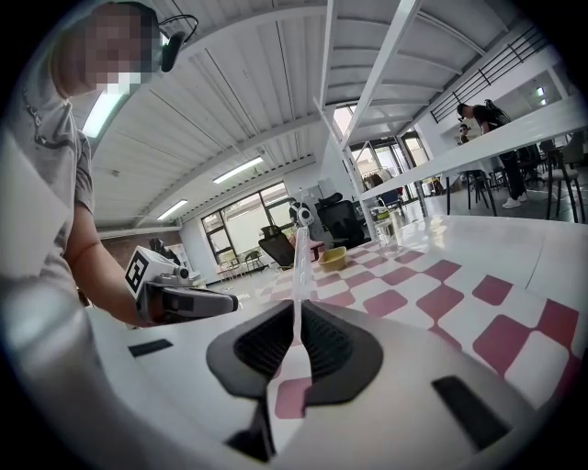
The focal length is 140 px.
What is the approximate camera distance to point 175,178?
224.3 cm

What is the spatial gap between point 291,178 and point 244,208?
1.666m

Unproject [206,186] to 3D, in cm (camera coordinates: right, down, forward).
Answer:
(-238.5, -127.1, 319.3)

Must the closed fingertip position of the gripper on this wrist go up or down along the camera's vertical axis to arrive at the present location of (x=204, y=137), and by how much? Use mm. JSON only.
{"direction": "up", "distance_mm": 1580}

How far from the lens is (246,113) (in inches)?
62.73

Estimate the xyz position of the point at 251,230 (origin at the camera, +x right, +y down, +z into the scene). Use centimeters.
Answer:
(-136.7, -12.2, 406.8)

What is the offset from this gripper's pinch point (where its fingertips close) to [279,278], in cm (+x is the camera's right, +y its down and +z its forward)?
(-7.5, 15.7, 54.3)

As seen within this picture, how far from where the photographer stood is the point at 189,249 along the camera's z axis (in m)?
3.967

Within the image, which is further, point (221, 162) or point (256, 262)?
point (256, 262)

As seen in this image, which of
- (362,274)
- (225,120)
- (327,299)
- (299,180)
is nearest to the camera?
(327,299)

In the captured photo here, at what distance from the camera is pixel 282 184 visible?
3.961 m

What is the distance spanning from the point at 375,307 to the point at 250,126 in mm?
2718

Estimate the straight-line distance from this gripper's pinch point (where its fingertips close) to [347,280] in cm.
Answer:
34.8

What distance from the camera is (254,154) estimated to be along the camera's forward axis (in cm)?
281.8

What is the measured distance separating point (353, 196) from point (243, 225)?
340.1 cm

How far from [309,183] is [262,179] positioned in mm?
1379

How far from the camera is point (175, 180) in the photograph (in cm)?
227.6

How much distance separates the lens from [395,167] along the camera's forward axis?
3.918 meters

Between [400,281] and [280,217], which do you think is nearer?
[400,281]

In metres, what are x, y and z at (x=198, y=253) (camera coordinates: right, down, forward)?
(-3.183, 0.615, 3.974)

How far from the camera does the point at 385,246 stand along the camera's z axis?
42.2cm

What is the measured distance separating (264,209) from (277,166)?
4.359ft

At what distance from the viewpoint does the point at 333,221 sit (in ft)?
5.342

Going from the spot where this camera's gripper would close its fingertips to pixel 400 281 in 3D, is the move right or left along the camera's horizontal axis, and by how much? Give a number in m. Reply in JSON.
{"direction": "right", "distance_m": 0.255}

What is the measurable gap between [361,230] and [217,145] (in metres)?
2.689

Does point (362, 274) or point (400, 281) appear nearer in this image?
point (400, 281)

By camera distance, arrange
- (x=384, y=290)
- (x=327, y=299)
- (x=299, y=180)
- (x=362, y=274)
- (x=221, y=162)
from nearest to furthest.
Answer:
(x=384, y=290) < (x=327, y=299) < (x=362, y=274) < (x=221, y=162) < (x=299, y=180)
